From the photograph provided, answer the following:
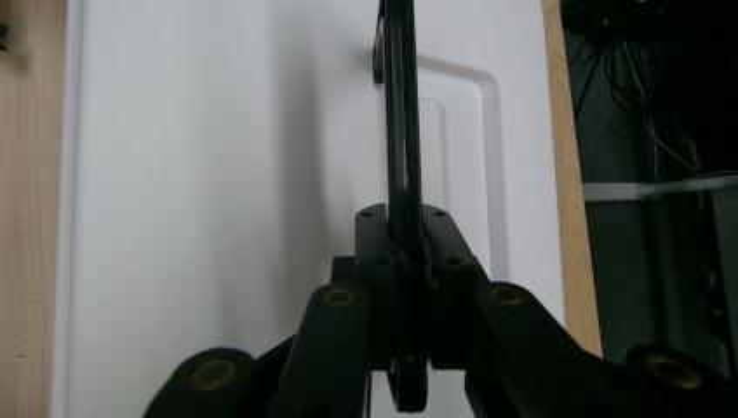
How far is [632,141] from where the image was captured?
4.864 ft

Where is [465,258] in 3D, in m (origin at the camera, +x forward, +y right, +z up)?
(0.080, 0.021, -0.011)

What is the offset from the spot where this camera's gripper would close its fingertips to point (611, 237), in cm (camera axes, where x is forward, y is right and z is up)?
(128.2, 89.4, -10.1)

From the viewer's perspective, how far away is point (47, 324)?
20.8 cm

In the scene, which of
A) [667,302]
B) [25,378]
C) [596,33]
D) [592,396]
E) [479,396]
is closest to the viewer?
[592,396]

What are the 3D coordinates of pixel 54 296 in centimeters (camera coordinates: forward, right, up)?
(21.0, -17.5, -4.9)

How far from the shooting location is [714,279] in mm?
1577

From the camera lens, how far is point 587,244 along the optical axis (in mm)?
402

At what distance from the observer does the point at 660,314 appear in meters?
1.50

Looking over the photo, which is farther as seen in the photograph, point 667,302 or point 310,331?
point 667,302

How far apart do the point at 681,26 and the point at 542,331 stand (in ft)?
6.47

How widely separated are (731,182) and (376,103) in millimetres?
1476

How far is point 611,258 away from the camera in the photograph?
1390 millimetres

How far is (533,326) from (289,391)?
0.04m

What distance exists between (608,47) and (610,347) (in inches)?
44.33

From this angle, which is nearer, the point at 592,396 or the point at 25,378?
the point at 592,396

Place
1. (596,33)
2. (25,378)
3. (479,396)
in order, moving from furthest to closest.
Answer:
(596,33)
(25,378)
(479,396)

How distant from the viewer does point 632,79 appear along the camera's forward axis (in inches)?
59.51

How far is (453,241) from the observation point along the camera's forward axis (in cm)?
8.8

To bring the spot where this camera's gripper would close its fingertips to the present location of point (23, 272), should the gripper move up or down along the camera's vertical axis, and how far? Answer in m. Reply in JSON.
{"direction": "down", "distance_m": 0.028}

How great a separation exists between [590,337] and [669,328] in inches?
60.66

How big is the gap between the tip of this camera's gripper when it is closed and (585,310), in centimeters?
37.1

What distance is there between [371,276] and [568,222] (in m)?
0.38

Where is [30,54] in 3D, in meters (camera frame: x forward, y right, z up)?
(0.215, -0.193, 0.088)

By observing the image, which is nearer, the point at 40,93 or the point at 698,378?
the point at 698,378

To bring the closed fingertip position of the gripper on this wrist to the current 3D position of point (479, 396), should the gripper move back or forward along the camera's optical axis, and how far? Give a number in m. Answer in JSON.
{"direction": "back", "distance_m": 0.041}

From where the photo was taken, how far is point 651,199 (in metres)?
1.47
